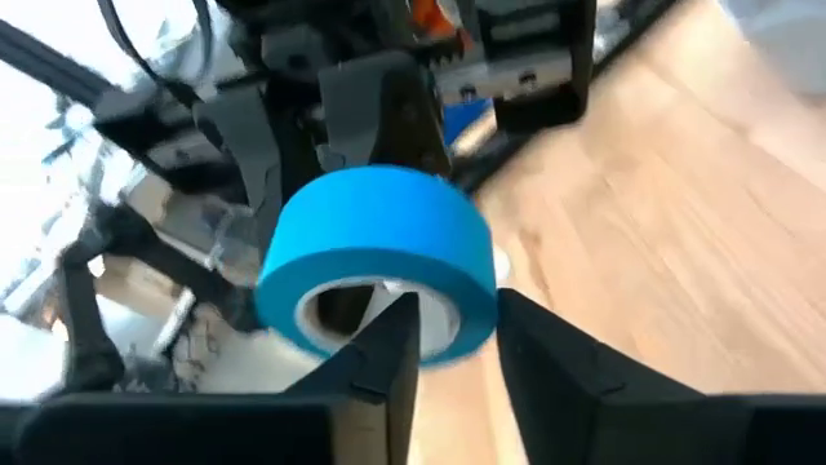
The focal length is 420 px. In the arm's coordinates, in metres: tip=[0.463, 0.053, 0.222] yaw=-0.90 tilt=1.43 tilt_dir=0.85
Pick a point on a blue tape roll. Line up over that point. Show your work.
Blue tape roll: pixel (377, 221)
Where the gripper would land: (455, 306)
Offset right in the image: about 0.010 m (measured parallel to the ground, though from here the point appears left of the landing spot)
Offset up in the image: about -0.002 m
Image right, in the arm's axes = (cos(yaw), sin(yaw)) = (cos(-0.90), sin(-0.90)) = (0.622, -0.783)
Image up, in the arm's axes = (-sin(yaw), cos(yaw)) = (0.783, 0.622)
Move = offset right * image right + offset up * image up = 0.010 * (0.622, -0.783) + (-0.002) * (0.783, 0.622) = (0.005, -0.009) m
Goal = tip + move = (0.463, 0.053) + (0.005, -0.009) = (0.468, 0.044) m
Length of the move = sqrt(0.005^2 + (-0.009)^2) = 0.010 m
Lined up already (within 0.02 m)? 0.010 < 0.02, so yes
